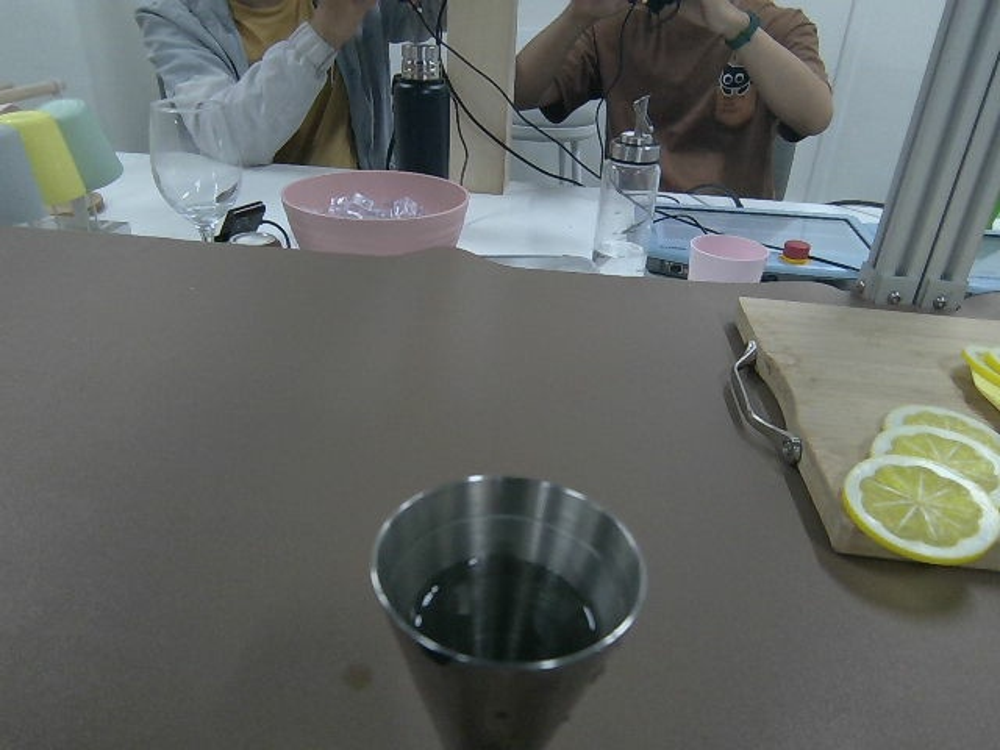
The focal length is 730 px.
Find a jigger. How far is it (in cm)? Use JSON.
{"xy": [508, 582], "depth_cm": 14.8}
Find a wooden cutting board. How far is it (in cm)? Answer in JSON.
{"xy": [838, 366], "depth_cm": 41.3}
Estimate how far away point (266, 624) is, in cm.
25.6
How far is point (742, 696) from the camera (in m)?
0.240
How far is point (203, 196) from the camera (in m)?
0.655
